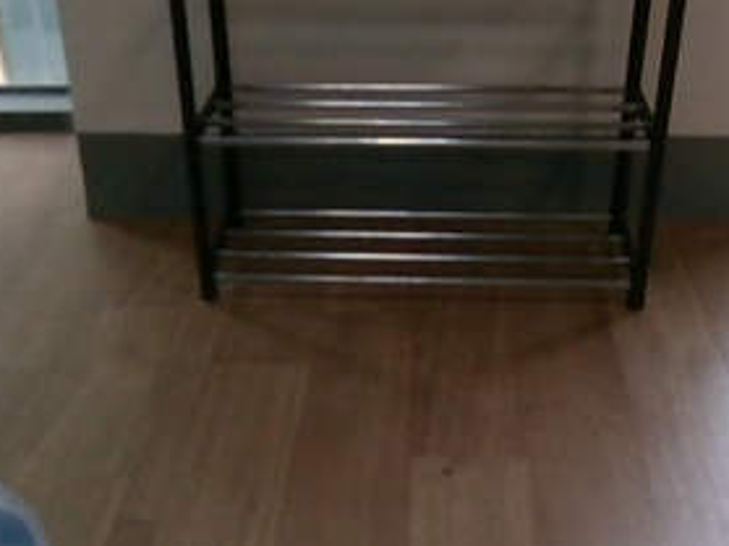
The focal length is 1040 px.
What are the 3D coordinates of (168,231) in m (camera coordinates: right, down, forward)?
(-0.270, -0.056, 1.456)

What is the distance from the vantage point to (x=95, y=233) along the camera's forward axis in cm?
144.7

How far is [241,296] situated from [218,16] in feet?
1.112

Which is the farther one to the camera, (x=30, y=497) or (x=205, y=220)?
(x=205, y=220)

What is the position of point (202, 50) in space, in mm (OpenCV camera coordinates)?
(-201, -273, 1331)

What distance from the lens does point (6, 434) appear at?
1006 mm

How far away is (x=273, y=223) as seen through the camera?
4.647 ft

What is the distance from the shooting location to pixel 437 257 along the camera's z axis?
1325 mm

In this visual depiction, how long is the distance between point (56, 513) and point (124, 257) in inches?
20.96

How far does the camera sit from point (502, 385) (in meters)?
1.077

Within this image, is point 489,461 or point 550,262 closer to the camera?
point 489,461

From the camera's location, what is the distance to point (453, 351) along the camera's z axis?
1.140m

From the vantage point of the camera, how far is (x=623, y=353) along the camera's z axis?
1.128m

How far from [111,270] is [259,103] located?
285mm

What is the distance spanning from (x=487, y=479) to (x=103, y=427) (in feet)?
1.246

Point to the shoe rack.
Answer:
(424, 35)

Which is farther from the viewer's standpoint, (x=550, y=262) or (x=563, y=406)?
(x=550, y=262)

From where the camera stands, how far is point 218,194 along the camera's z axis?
141.6 centimetres
